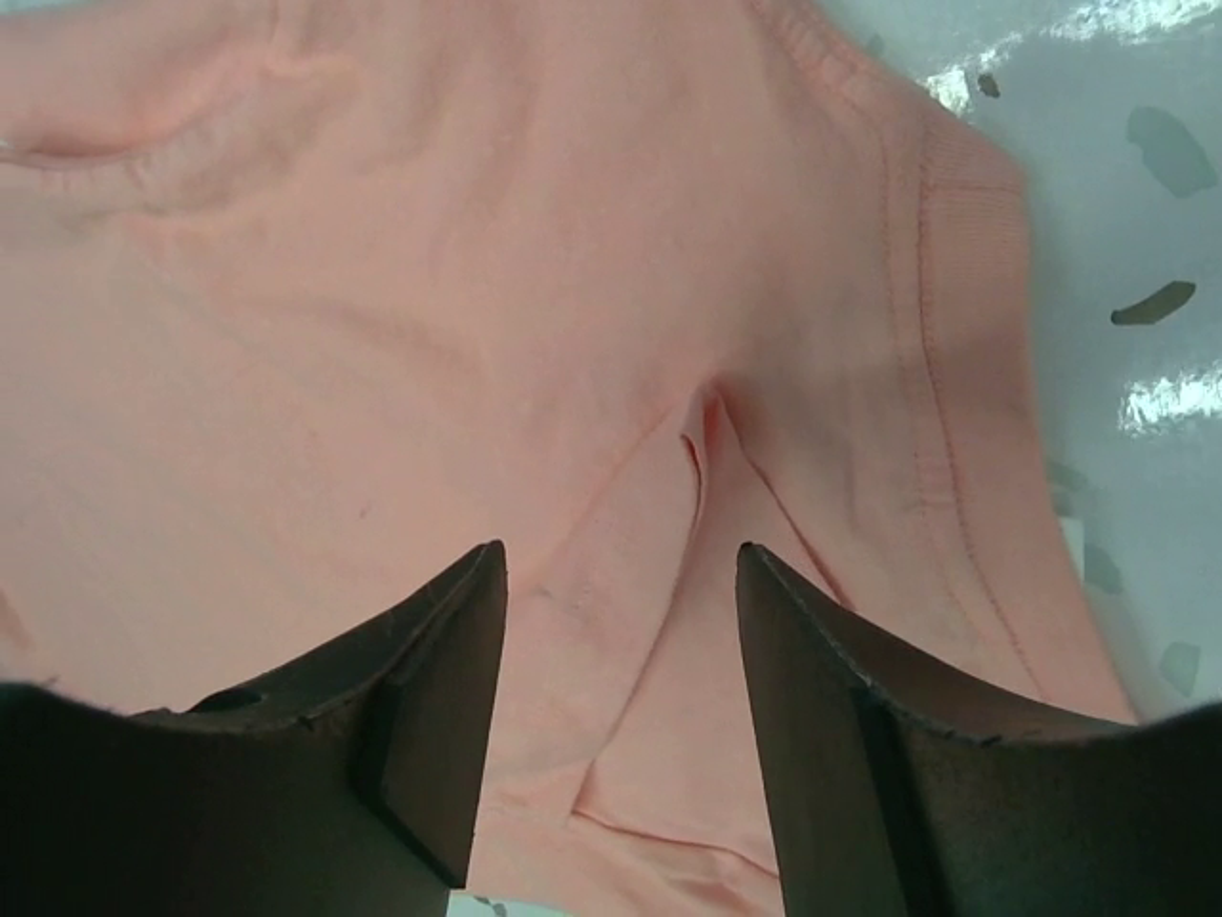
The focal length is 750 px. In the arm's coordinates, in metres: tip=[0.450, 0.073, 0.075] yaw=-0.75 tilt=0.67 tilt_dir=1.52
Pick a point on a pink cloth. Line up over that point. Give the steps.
Pink cloth: at (625, 287)
Going straight down, the gripper lands at: (725, 460)
Error right in the picture ≈ -0.028 m
Error up in the picture ≈ 0.043 m
Picture right, in the arm's axes = (cos(yaw), sin(yaw)) = (cos(-0.75), sin(-0.75)) = (0.732, -0.682)
Picture up, in the arm's axes = (-sin(yaw), cos(yaw)) = (0.682, 0.732)
Move = error right × picture right + error up × picture up = -0.028 × (0.732, -0.682) + 0.043 × (0.682, 0.732) = (0.009, 0.051) m
Goal = tip + move = (0.450, 0.073) + (0.009, 0.051) = (0.459, 0.124) m
Distance to move = √(0.009² + 0.051²) = 0.052 m
Lined up to begin with (within 0.02 m)? 0.052 ≥ 0.02, so no
